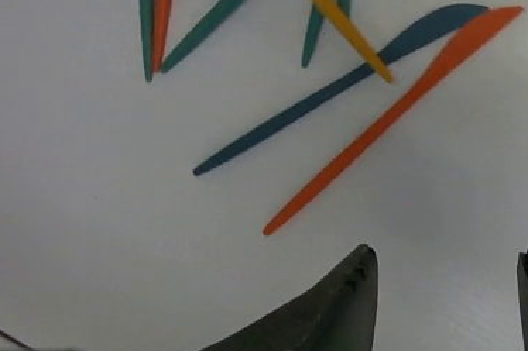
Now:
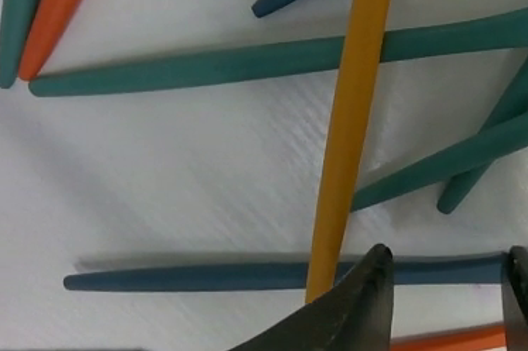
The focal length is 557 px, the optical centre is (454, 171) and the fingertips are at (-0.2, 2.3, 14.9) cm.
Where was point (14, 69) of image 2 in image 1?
[152, 67]
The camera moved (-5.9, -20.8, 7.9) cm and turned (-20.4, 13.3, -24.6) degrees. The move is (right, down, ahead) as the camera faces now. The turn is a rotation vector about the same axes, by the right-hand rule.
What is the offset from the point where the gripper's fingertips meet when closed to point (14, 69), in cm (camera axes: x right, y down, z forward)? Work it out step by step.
Match in image 1: (152, 67)
Lens distortion: small
With the camera's turn undone = (152, 67) rotated by (20.4, -13.3, 24.6) degrees = (24, -417)
Shift in y = -417 − 69 = -486 px
Pixels from centre = -417 − 171 = -588 px
Depth = (focal length × move down − pixels from centre × move ahead) / shift = (557 × (-20.8) − (-588) × 7.9) / (-486) = (-11585.6 − (-4645.2)) / (-486) = -6940.4 / (-486) = 14.3 cm
Right of the camera ≈ -11.5 cm
Down from the camera ≈ -2.7 cm
From the fingertips = (right, down, depth) − fingertips = (-11.5, -2.7, 14.3) − (-0.2, 2.3, 14.9) = (-11.3, -5.0, -0.6) cm
Between the fingers? no
